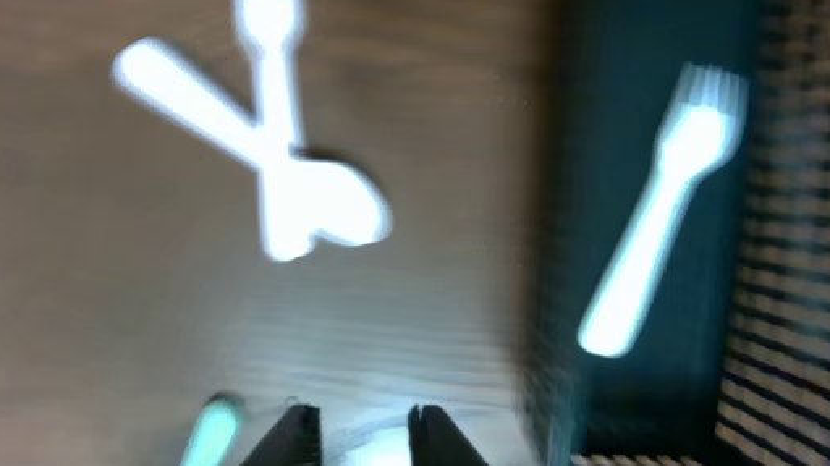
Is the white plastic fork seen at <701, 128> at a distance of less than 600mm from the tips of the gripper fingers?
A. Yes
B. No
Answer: A
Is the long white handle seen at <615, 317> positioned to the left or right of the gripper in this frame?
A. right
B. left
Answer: A
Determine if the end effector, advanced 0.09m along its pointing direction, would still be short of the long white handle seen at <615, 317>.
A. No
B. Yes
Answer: B
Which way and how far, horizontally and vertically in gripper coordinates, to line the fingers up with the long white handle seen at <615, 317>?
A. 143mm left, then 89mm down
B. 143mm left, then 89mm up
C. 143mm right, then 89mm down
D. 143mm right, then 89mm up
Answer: C
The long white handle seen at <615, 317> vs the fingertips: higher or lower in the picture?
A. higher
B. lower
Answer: A
